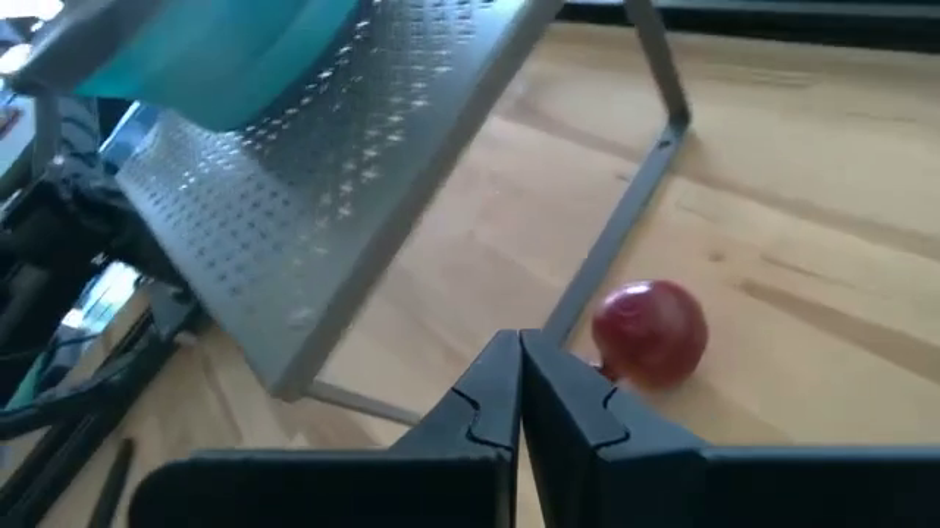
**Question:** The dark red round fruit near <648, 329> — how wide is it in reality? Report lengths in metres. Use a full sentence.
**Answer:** The dark red round fruit near <648, 329> measures 0.045 m across.

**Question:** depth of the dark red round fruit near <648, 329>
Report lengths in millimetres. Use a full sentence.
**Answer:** The dark red round fruit near <648, 329> sits 193 mm from the camera.

